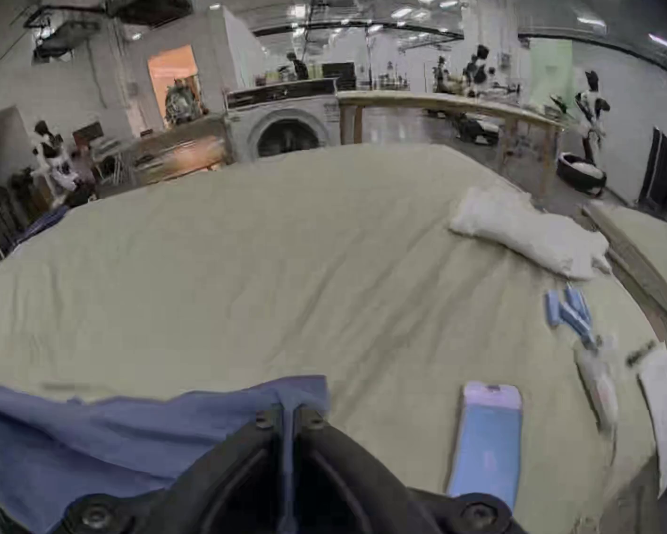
The spot at (451, 317) has a depth from the camera of 328 millimeters.
The spot at (113, 140) lies at roughly 3927 millimeters from the camera.
Of the spot at (279, 338) and the spot at (246, 304), the camera is closer to the spot at (279, 338).
The spot at (379, 361) appears at a camera distance of 285 millimeters.
Out of the spot at (158, 87) and the spot at (356, 116), the one further from the camera is the spot at (158, 87).
The vector from the spot at (379, 361) to the spot at (279, 338) has a length of 123 millimeters.
